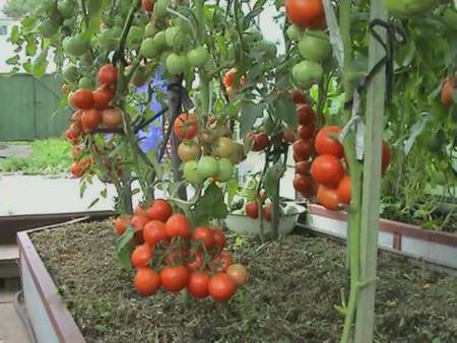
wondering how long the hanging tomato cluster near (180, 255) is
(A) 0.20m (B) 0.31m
(B) 0.31m
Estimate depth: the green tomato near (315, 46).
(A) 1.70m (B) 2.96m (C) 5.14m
(A) 1.70m
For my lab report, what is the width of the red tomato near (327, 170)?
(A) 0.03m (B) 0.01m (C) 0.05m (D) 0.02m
(C) 0.05m
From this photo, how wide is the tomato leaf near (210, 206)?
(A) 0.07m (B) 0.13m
(A) 0.07m
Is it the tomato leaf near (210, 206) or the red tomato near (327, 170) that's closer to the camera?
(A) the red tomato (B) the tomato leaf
(A) the red tomato
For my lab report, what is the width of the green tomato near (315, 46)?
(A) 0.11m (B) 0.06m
(B) 0.06m
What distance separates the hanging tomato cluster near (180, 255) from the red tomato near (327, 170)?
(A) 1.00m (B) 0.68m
(B) 0.68m
